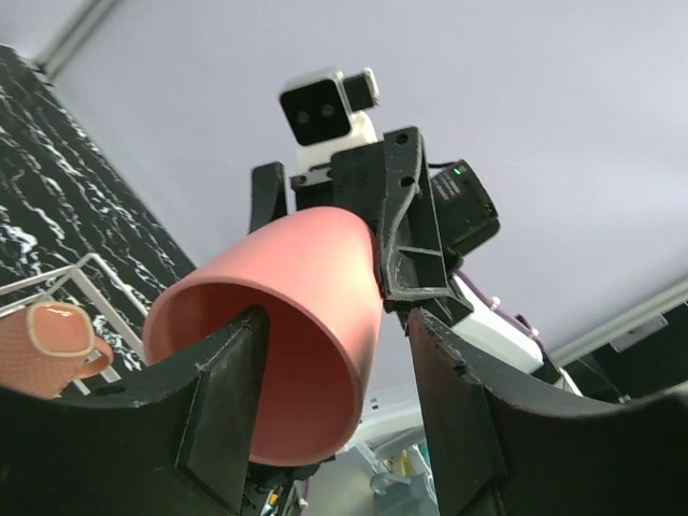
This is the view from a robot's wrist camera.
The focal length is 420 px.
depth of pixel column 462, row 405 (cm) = 8.7
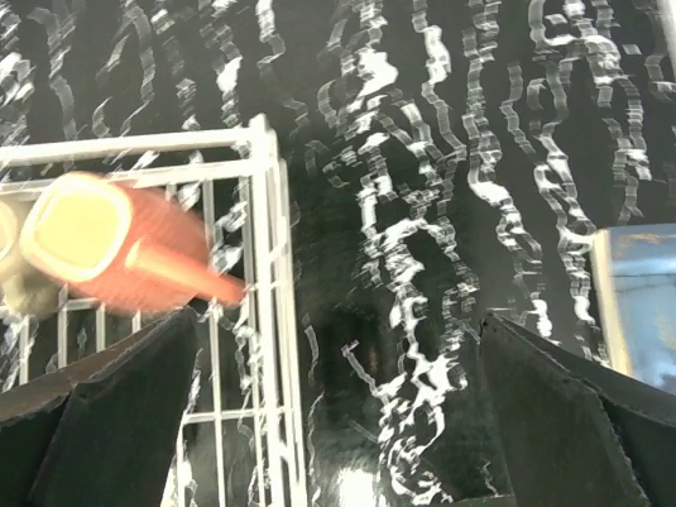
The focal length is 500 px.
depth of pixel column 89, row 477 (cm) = 8.8
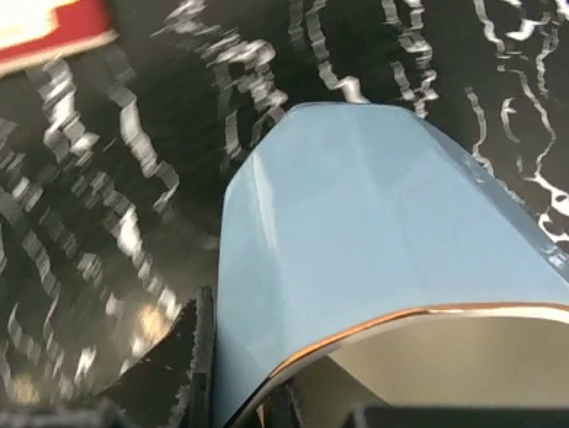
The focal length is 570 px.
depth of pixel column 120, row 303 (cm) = 39.3
